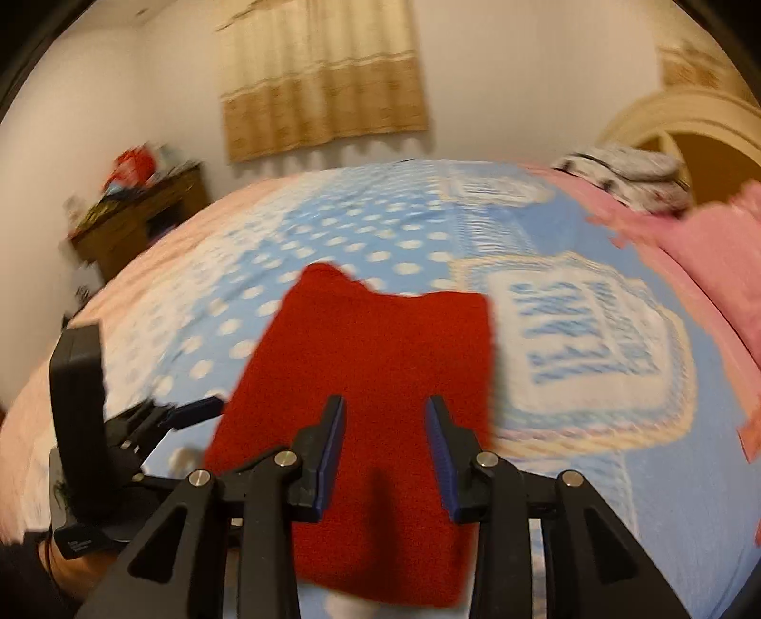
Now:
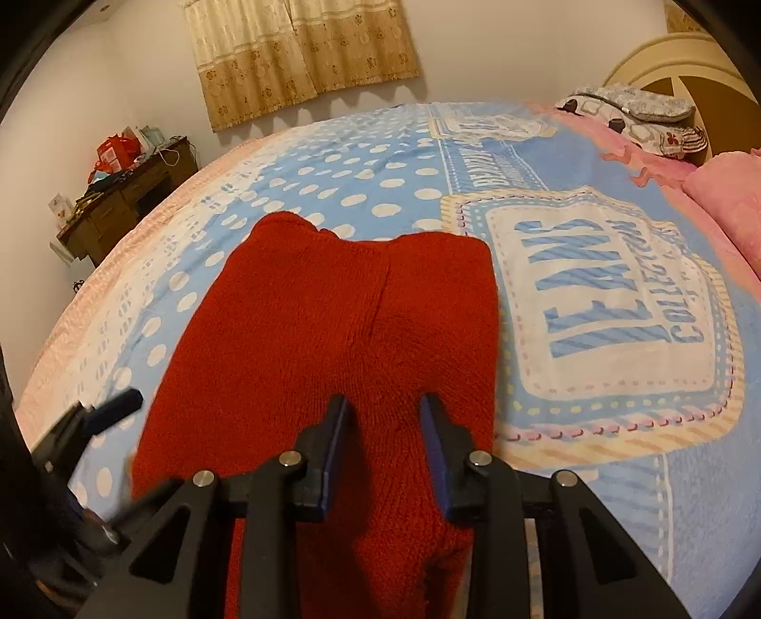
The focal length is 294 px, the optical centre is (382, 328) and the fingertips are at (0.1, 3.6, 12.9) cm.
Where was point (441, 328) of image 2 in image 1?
[450, 362]
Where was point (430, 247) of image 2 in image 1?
[443, 303]
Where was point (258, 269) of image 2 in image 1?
[307, 310]
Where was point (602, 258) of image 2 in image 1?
[577, 313]
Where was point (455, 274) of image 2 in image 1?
[463, 324]
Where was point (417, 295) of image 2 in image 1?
[433, 339]
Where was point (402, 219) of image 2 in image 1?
[420, 278]
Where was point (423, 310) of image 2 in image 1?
[438, 349]
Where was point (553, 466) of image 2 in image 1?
[535, 457]
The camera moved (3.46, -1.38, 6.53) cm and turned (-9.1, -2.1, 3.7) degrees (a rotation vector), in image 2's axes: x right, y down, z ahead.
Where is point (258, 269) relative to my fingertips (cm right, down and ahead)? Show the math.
Same point in image 1: (307, 310)
Lens distortion: too large to triangulate
Depth ≈ 19.2 cm
Right of the camera ≈ -8.8 cm
Down from the camera ≈ -4.2 cm
Offset = (right, down, depth) - fingertips = (-8.8, -4.2, 19.2) - (0.1, 3.6, 12.9) = (-8.9, -7.8, 6.3) cm
Between the fingers? no
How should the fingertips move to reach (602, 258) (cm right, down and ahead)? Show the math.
Same point in image 1: (577, 313)
Lens distortion: too large to triangulate
Depth ≈ 19.4 cm
Right of the camera ≈ 18.9 cm
Down from the camera ≈ -6.0 cm
Offset = (right, down, depth) - fingertips = (18.9, -6.0, 19.4) - (0.1, 3.6, 12.9) = (18.8, -9.6, 6.5) cm
Between the fingers? no
